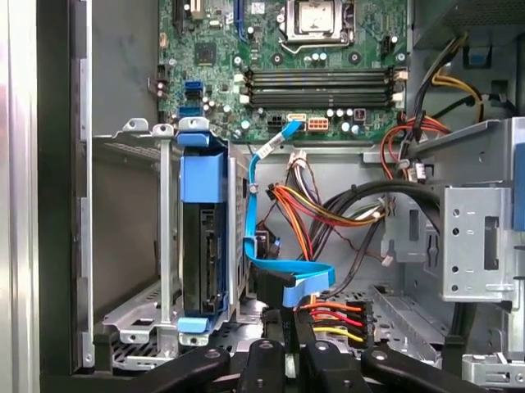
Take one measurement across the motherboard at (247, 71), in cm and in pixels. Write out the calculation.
Real size ~ 24.1 cm
Opposite edges: (157, 71), (405, 71)
Size in the image = 405 - 157 = 248 px
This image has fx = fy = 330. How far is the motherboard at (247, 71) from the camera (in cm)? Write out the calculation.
Depth = focal length * real size / size in the image = 330 * 24.1 / 248 = 32.1 cm
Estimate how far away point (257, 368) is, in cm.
9.8
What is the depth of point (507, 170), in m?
0.173
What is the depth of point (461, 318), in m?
0.188
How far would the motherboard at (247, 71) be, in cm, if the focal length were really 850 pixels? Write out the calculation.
Depth = focal length * real size / size in the image = 850 * 24.1 / 248 = 82.6 cm
